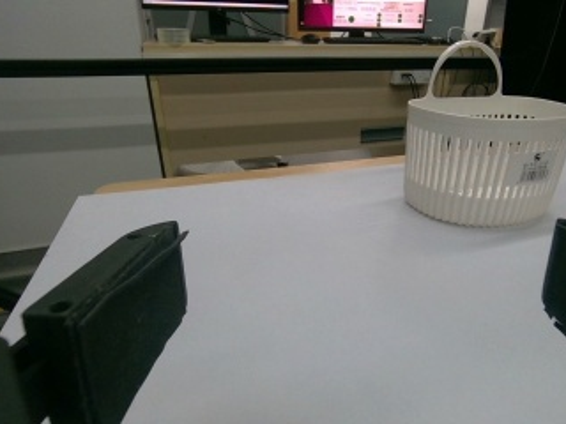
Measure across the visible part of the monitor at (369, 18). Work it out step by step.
Real size ≈ 60.7 cm
Opposite edges: (298, 18), (425, 18)
Apparent size = 425 − 298 = 127 px
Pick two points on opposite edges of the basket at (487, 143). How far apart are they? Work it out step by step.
Real size ≈ 14.2 cm
Opposite edges: (409, 113), (561, 166)
Apparent size = √((561 − 409)² + (166 − 113)²) = 161 px
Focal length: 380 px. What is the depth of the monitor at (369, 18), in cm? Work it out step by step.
Distance = focal length × real size ÷ apparent size = 380 × 60.7 ÷ 127 = 181.6 cm
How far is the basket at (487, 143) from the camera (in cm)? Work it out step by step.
Distance = focal length × real size ÷ apparent size = 380 × 14.2 ÷ 161 = 33.5 cm
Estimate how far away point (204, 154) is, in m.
1.45
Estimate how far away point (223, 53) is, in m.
1.28
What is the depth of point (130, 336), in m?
0.07
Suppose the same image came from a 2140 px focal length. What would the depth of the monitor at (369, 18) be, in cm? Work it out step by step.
Distance = focal length × real size ÷ apparent size = 2140 × 60.7 ÷ 127 = 1022.8 cm
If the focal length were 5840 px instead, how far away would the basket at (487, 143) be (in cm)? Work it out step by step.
Distance = focal length × real size ÷ apparent size = 5840 × 14.2 ÷ 161 = 515.1 cm
